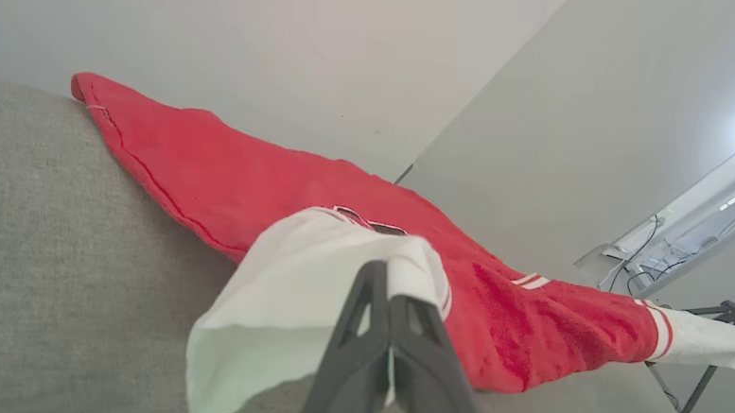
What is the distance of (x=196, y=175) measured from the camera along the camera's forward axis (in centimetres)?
30.8

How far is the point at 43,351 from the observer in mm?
188

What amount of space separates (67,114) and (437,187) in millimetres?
642

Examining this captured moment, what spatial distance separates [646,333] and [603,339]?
0.139 feet

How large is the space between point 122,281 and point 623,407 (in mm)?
475

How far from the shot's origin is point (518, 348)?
341mm

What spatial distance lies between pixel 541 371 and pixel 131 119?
0.343 m

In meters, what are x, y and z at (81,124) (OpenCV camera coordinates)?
(-0.177, -0.051, 0.293)

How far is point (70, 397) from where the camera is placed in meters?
0.183

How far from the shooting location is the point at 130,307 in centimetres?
22.1

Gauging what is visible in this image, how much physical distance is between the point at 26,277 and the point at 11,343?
0.032 metres

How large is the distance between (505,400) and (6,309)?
0.307 metres

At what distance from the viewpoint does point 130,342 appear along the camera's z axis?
21.0 centimetres

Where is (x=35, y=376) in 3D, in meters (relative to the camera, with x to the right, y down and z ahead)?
(-0.126, 0.065, 0.180)

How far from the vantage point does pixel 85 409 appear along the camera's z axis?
7.18 inches

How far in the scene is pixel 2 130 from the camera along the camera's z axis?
255mm

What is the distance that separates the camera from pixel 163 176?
28.9cm

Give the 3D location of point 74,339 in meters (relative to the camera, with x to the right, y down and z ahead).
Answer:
(-0.122, 0.056, 0.198)
